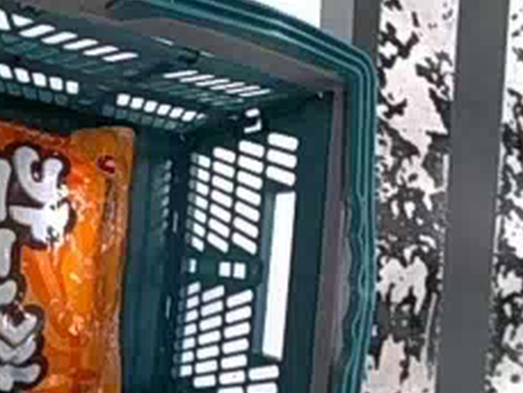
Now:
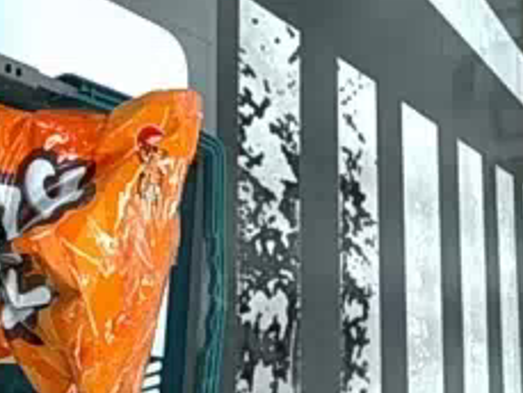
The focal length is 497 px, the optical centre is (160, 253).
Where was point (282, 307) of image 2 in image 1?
[419, 277]
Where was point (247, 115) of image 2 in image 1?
[389, 56]
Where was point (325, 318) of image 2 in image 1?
[472, 291]
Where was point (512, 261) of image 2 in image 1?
out of view
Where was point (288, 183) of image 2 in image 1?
[436, 135]
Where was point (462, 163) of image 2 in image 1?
out of view
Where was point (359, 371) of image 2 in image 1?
[512, 354]
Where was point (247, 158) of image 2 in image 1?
[386, 107]
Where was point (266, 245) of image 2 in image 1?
[404, 207]
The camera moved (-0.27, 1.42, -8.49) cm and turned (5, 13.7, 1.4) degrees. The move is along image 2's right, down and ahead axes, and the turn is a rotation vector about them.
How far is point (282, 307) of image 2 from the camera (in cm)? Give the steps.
In image 1: (419, 277)
Lens distortion: small
Without the rotation = (419, 277) rotated by (-5, -13.7, -1.4) degrees = (284, 312)
Shift in y = 312 − 307 = 5 px, too small to triangulate
Estimated depth ≈ 194.2 cm
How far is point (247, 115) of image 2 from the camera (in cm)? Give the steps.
In image 1: (389, 56)
Lens distortion: small
Without the rotation = (389, 56) rotated by (-5, -13.7, -1.4) degrees = (249, 113)
Shift in x = 249 − 247 = 2 px, too small to triangulate
Estimated depth ≈ 185.3 cm
